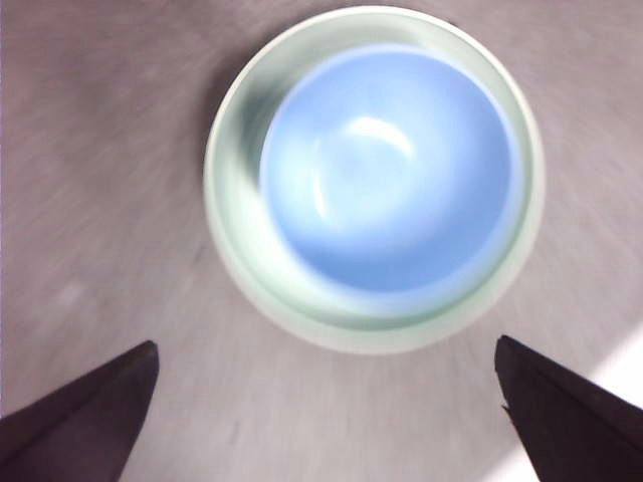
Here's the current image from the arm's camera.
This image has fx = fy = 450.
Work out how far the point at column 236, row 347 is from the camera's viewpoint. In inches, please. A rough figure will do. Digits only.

12

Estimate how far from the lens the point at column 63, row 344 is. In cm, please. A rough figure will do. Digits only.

28

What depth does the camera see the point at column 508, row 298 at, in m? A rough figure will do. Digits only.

0.31

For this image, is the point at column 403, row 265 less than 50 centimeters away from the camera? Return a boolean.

true

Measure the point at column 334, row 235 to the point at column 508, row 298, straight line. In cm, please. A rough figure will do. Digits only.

13

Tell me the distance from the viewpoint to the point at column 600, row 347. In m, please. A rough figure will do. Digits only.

0.33

